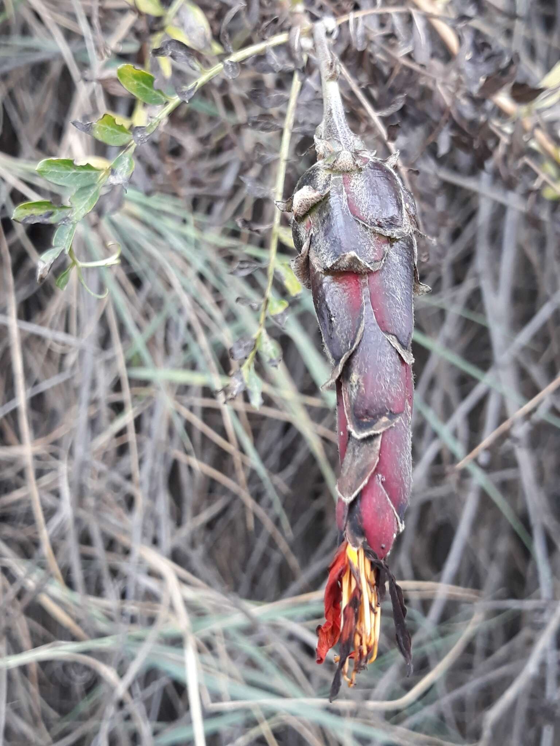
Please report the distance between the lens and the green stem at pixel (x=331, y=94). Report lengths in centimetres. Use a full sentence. The distance between the lens and the green stem at pixel (x=331, y=94) is 13.6 centimeters.
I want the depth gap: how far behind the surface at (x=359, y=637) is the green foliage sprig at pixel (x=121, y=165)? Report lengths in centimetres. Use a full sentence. The green foliage sprig at pixel (x=121, y=165) sits deeper in the scene than the surface at (x=359, y=637), by 2.2 centimeters.
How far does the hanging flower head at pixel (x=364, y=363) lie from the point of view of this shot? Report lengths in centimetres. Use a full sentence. The z-distance from the camera to the hanging flower head at pixel (x=364, y=363) is 12.2 centimeters.
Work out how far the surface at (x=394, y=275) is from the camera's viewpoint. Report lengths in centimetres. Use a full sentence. Measured from the camera, the surface at (x=394, y=275) is 12.5 centimeters away.
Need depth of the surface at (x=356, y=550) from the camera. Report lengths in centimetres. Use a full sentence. Relative to the camera, the surface at (x=356, y=550) sits at a depth of 12.0 centimeters.
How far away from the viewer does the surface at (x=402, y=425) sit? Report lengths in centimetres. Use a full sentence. From the look of it, the surface at (x=402, y=425) is 12.2 centimeters from the camera.
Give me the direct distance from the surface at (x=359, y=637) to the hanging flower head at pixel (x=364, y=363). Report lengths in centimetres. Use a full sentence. A straight line from the surface at (x=359, y=637) to the hanging flower head at pixel (x=364, y=363) would be 3.2 centimeters long.
